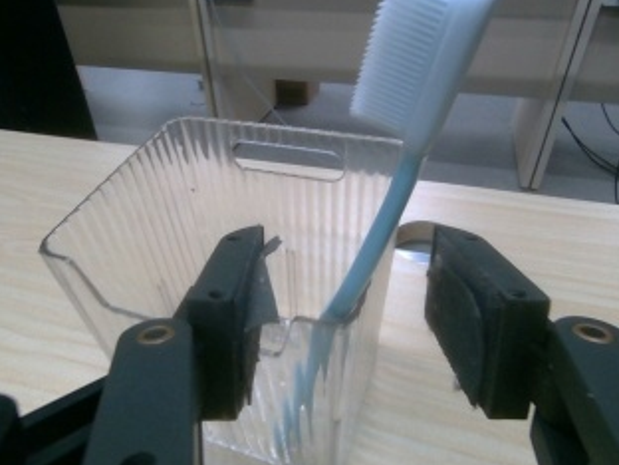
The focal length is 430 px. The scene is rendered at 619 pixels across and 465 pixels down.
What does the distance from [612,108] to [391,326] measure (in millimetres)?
1975

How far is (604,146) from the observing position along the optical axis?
174.2cm

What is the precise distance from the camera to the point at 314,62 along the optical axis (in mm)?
1486

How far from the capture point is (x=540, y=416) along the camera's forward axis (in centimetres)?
7.0

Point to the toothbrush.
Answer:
(385, 205)

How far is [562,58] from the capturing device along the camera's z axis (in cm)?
124.6

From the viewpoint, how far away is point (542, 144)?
4.748 feet

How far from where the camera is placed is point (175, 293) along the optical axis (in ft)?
0.71

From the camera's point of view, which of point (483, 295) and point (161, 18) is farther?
point (161, 18)

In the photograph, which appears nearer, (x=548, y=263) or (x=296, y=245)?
(x=296, y=245)

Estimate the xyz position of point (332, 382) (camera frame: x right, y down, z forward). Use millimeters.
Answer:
(7, 45, 130)

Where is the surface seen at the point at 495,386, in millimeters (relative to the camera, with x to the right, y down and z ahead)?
(32, 26, 74)

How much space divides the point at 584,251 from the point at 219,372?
0.30m

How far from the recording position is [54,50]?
3.585 ft

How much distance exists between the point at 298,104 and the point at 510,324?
221.0 centimetres

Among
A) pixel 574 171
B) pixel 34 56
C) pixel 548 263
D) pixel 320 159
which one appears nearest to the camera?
pixel 320 159

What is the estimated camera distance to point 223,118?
5.608 feet

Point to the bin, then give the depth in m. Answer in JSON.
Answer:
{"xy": [167, 235], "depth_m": 0.203}

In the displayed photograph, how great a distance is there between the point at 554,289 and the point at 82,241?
0.26 m
